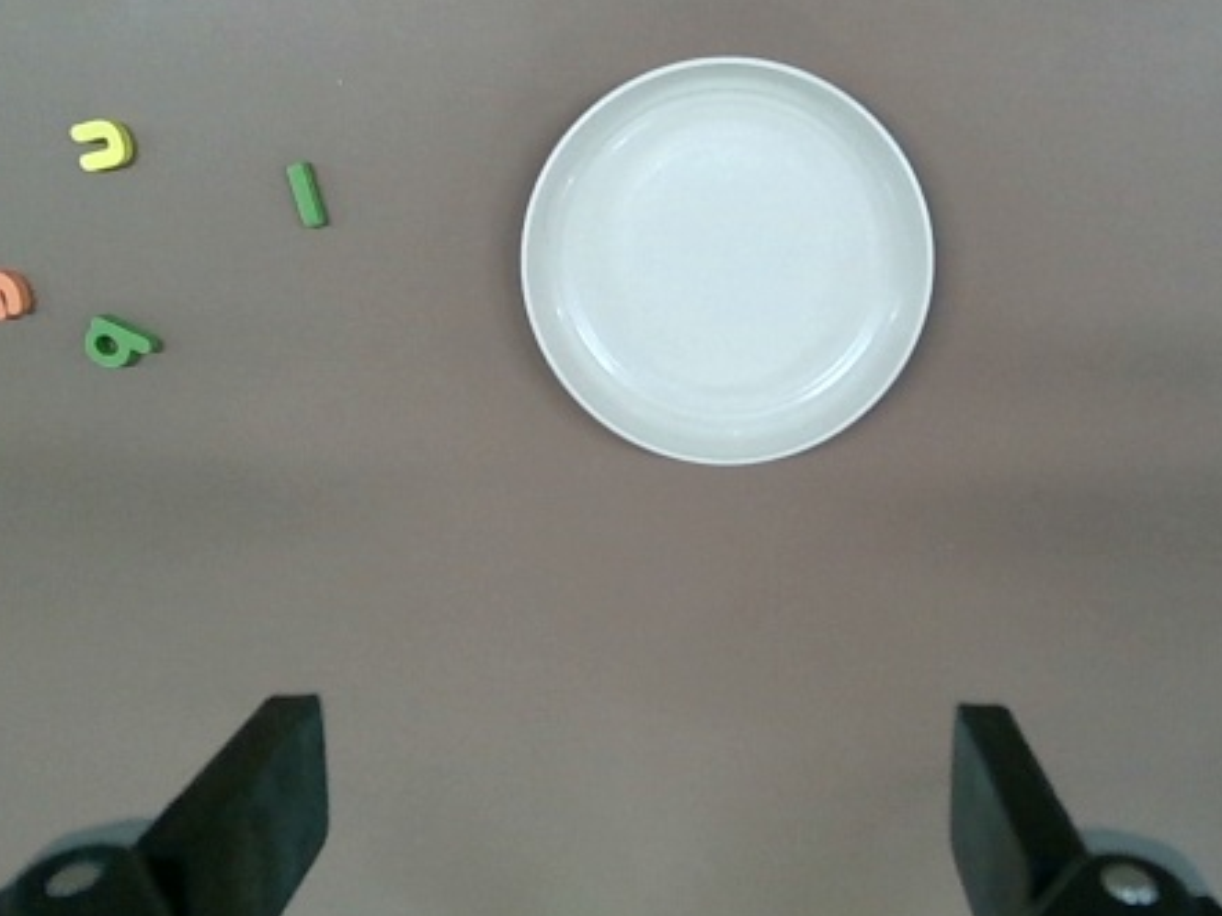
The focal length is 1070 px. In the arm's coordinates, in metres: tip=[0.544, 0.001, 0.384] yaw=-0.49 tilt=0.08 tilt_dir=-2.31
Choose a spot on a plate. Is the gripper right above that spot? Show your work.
Plate: pixel (726, 235)
Where the gripper would land: (704, 309)
Error right in the picture ≈ 0.012 m
Error up in the picture ≈ 0.037 m
Picture right, in the arm's axes = (cos(yaw), sin(yaw)) = (cos(-0.49), sin(-0.49)) = (0.882, -0.471)
Picture up, in the arm's axes = (-sin(yaw), cos(yaw)) = (0.471, 0.882)
Move = error right * picture right + error up * picture up = 0.012 * (0.882, -0.471) + 0.037 * (0.471, 0.882) = (0.028, 0.027) m
Goal = tip + move = (0.544, 0.001) + (0.028, 0.027) = (0.572, 0.028) m
Distance to move = sqrt(0.028^2 + 0.027^2) = 0.039 m
Lined up (within 0.02 m)? 0.039 >= 0.02, so no
